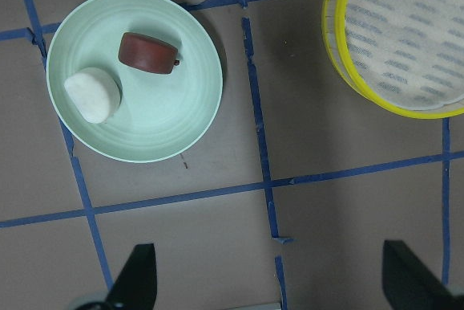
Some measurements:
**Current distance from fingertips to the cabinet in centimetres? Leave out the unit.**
no cabinet in view

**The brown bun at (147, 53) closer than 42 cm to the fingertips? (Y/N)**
Y

